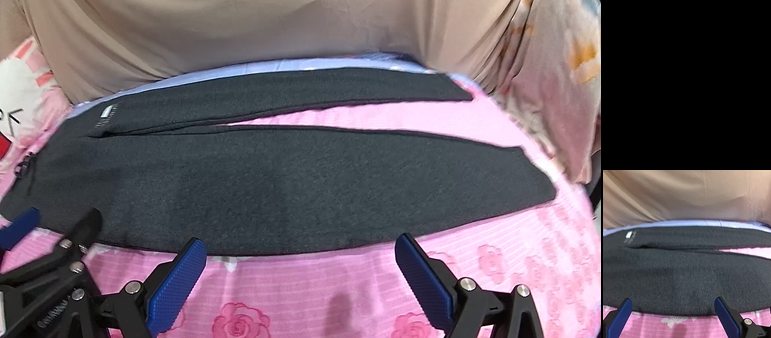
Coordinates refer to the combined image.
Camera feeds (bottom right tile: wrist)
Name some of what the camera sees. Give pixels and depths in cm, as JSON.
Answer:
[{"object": "dark grey knit pants", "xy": [673, 277], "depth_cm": 18.6}]

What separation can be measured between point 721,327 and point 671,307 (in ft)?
0.239

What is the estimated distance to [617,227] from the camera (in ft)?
1.631

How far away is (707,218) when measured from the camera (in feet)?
1.559

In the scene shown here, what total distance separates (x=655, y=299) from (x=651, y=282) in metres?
0.036

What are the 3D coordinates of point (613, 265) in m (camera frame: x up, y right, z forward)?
(-0.021, -0.158, 0.204)

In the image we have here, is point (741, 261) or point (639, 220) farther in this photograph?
point (639, 220)

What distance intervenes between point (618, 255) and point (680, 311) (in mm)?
199

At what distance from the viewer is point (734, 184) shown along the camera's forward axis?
0.340 metres

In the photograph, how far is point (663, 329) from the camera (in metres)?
0.111

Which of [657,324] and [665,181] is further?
[665,181]

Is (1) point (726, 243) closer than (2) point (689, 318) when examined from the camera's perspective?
No

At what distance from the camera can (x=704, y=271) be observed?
201mm

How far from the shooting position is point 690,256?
240 mm

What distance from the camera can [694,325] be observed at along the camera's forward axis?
0.118m

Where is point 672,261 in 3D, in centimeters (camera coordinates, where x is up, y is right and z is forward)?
(-1.5, -2.9, 22.2)

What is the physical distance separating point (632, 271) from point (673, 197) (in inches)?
12.79

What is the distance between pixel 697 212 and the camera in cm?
45.2
